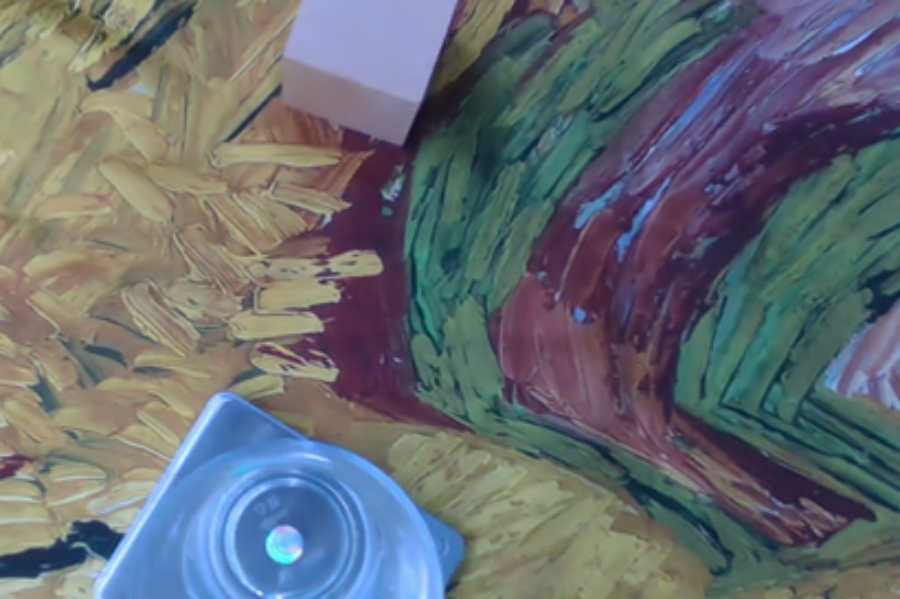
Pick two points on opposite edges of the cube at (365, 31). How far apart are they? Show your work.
Actual size ≈ 5.8 cm
Opposite edges: (299, 8), (438, 58)
Apparent size = √((438 - 299)² + (58 - 8)²) = 148 px
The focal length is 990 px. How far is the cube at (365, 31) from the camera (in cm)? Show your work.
Depth = focal length · actual size / apparent size = 990 · 5.8 / 148 = 38.8 cm
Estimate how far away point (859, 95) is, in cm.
45.1
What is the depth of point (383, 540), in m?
0.420
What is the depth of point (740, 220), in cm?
44.4
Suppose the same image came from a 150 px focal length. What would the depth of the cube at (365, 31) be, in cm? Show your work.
Depth = focal length · actual size / apparent size = 150 · 5.8 / 148 = 5.9 cm
